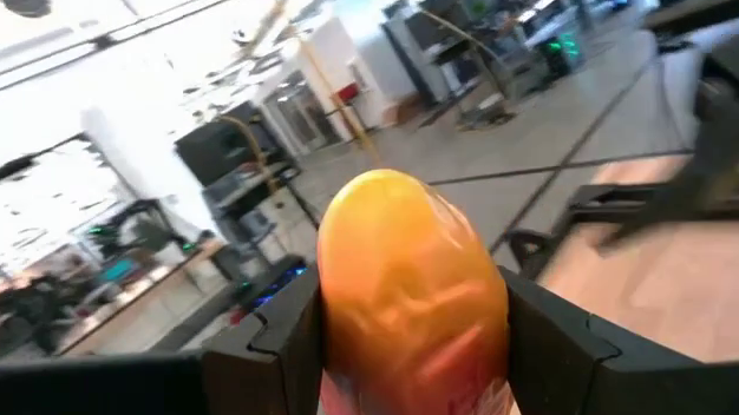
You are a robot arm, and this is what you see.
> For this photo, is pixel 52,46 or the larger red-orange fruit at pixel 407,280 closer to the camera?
the larger red-orange fruit at pixel 407,280
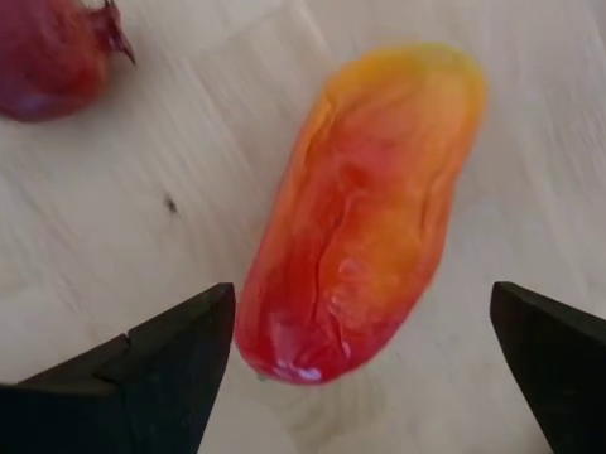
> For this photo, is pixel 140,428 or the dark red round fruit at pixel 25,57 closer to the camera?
pixel 140,428
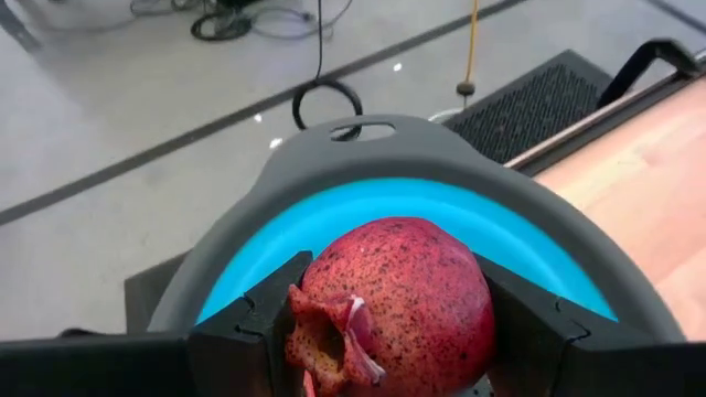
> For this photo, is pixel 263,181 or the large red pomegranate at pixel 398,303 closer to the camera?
the large red pomegranate at pixel 398,303
